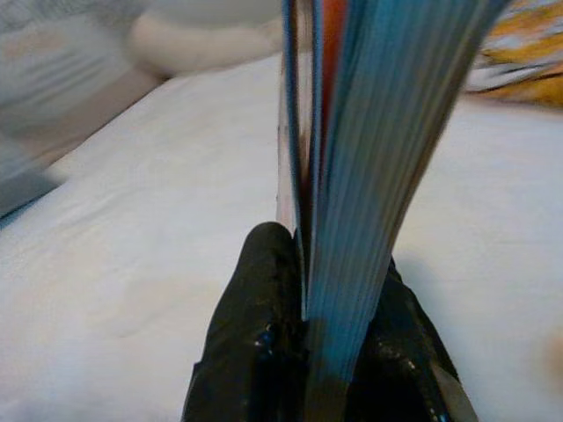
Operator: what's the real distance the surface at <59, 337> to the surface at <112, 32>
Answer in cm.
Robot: 78.3 cm
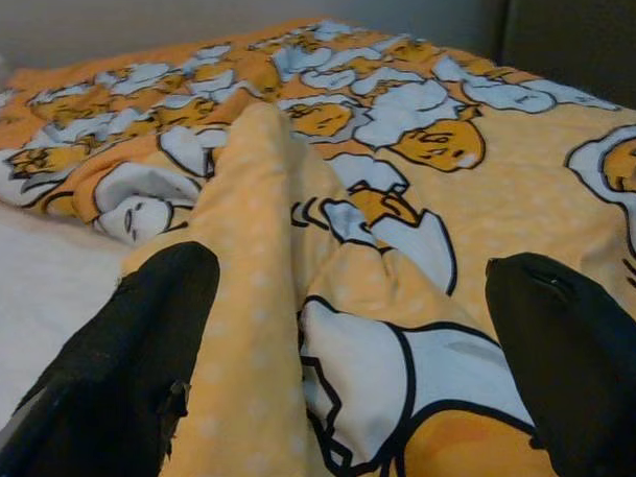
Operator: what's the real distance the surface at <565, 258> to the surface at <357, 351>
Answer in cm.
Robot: 19.5 cm
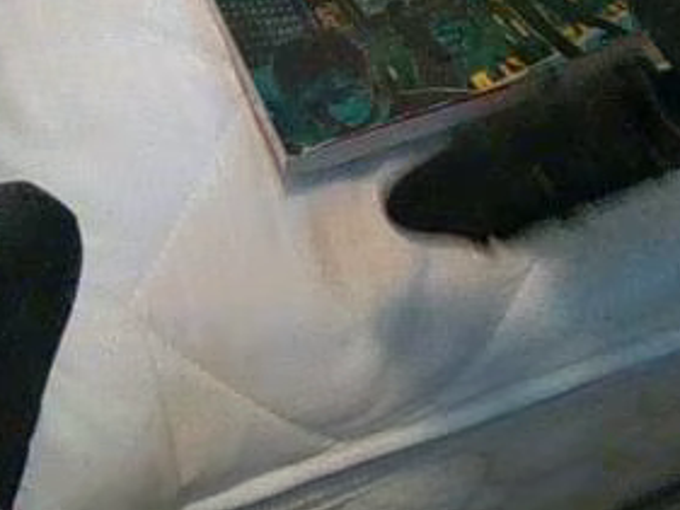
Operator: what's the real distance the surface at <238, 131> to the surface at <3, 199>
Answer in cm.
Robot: 22.6 cm
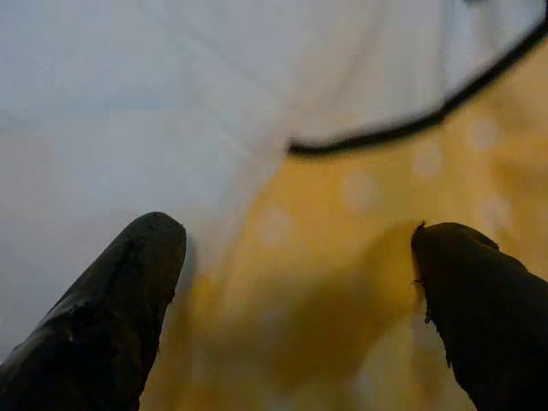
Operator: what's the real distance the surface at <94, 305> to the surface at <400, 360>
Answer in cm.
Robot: 8.5 cm
